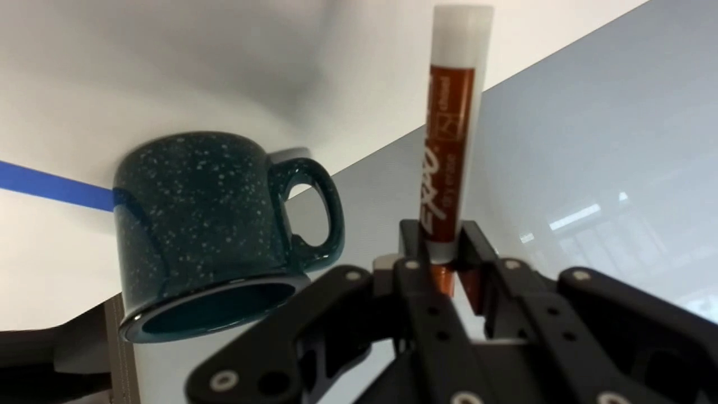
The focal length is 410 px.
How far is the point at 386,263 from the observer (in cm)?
13.6

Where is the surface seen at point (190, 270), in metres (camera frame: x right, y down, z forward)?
(-0.080, 0.031, 0.191)

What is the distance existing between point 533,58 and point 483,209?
2.166ft

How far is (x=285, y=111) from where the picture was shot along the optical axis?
23.4 centimetres

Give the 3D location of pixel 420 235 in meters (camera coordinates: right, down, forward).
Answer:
(0.021, 0.012, 0.151)

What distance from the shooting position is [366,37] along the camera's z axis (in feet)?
0.668

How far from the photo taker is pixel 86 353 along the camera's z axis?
1.817 m

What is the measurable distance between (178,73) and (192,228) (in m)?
0.072

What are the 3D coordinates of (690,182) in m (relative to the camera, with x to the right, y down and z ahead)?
(0.583, -0.038, 0.733)

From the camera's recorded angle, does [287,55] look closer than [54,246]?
Yes

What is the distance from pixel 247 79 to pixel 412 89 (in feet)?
0.331

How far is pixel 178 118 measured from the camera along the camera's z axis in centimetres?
21.2

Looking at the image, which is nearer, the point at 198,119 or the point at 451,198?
the point at 451,198

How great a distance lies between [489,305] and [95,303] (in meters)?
0.408

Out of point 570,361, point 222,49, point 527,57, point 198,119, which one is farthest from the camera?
point 527,57

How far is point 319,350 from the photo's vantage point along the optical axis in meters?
0.105

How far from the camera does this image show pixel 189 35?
171mm

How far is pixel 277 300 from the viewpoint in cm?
26.5

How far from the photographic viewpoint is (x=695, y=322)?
0.328ft

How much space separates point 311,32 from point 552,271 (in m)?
0.820

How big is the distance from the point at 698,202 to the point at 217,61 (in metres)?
0.871

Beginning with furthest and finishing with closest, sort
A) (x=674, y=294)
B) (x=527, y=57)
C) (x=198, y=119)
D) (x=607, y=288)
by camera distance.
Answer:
(x=674, y=294) → (x=527, y=57) → (x=198, y=119) → (x=607, y=288)
